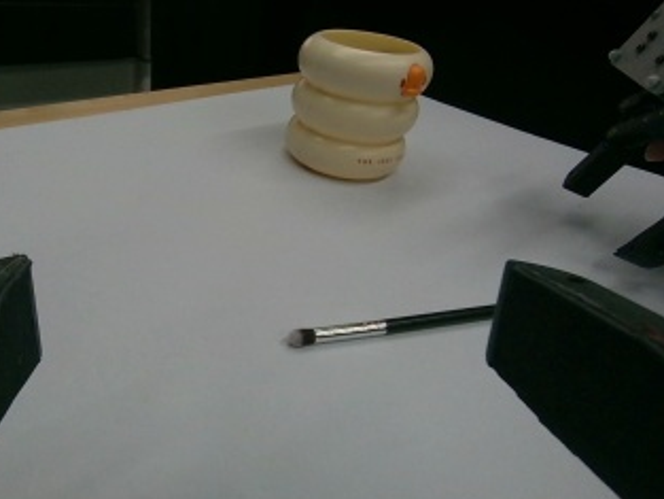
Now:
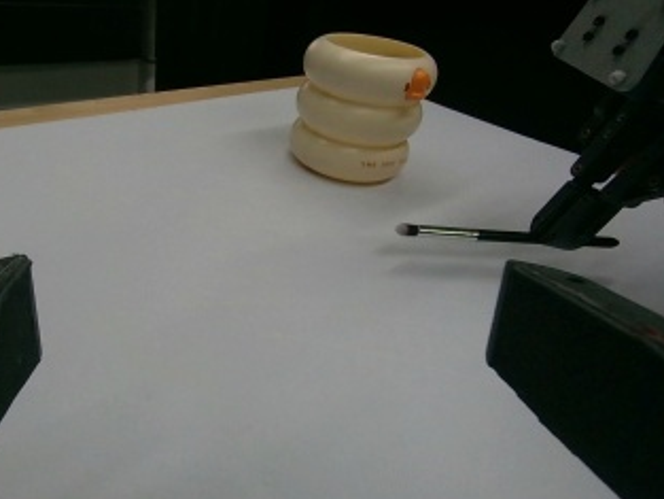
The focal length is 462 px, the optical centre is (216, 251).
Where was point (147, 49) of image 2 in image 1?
[142, 48]
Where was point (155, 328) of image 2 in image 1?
[152, 330]
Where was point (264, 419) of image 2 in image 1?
[261, 421]
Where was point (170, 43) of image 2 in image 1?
[166, 41]
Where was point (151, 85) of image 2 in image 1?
[147, 85]
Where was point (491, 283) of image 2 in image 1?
[489, 279]
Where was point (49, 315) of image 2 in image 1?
[44, 318]
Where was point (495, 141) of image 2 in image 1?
[492, 136]
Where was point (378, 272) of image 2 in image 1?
[376, 270]
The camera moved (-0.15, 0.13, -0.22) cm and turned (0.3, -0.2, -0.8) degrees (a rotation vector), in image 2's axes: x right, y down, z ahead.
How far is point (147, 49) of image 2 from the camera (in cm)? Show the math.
Match in image 1: (142, 48)
Lens distortion: small
With the camera's turn undone = (142, 48) rotated by (-0.3, 0.2, 0.8) degrees = (147, 50)
Disparity in y = 50 - 49 = 1 px, too small to triangulate
Depth ~ 173.2 cm
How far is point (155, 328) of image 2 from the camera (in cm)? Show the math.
Match in image 1: (152, 330)
Lens distortion: small
With the camera's turn undone = (152, 330) rotated by (-0.3, 0.2, 0.8) degrees = (152, 332)
Disparity in y = 332 - 328 = 4 px, too small to triangulate
Depth ~ 22.8 cm
